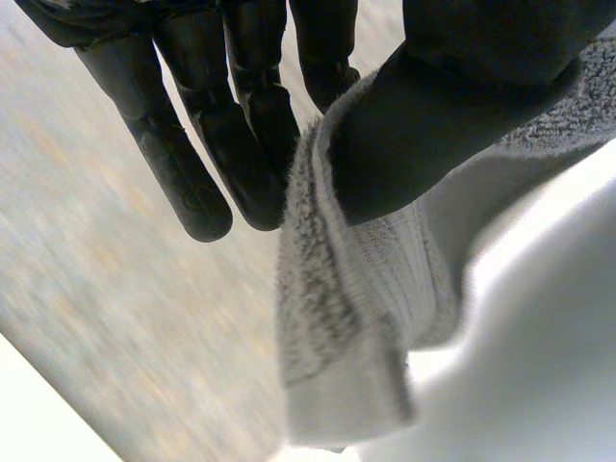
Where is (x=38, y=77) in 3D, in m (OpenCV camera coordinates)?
(-0.413, -0.240, 0.571)

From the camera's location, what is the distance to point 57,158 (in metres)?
0.567

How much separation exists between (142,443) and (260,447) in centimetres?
17.4

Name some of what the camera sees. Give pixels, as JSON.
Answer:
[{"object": "towel", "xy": [337, 318]}]

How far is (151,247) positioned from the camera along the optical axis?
575 mm

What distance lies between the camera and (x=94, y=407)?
1.811 ft

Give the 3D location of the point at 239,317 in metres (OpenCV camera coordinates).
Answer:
(-0.108, 0.128, 0.583)

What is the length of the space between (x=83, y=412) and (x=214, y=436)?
0.194m

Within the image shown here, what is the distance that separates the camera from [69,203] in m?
0.565

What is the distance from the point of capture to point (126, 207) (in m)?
0.575

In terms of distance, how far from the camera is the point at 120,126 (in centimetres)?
57.9

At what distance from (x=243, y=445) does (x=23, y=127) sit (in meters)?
0.584

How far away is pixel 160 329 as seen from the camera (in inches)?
22.40

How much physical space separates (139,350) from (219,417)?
158 mm

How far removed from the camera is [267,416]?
57.8 cm
